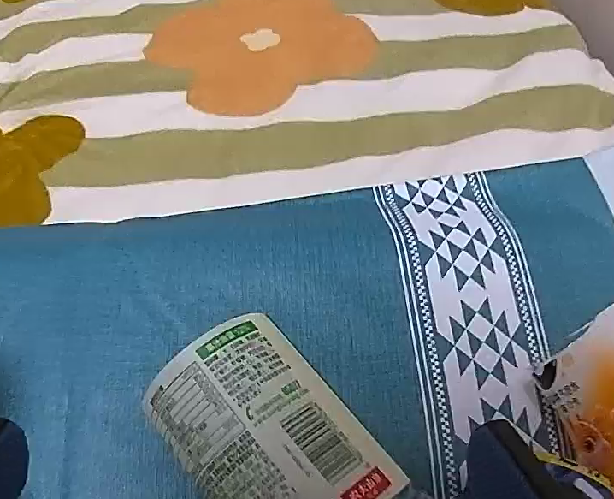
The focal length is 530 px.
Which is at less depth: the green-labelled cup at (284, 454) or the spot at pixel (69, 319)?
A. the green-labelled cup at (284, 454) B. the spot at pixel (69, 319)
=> A
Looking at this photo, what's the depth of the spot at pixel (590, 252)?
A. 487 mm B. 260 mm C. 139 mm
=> B
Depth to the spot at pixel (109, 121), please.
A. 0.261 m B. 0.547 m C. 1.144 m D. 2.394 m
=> B
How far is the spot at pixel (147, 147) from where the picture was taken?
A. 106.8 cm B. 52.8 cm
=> B
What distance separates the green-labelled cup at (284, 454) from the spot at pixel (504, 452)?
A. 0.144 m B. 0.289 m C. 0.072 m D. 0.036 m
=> C
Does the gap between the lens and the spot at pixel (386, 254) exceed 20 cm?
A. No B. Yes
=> B
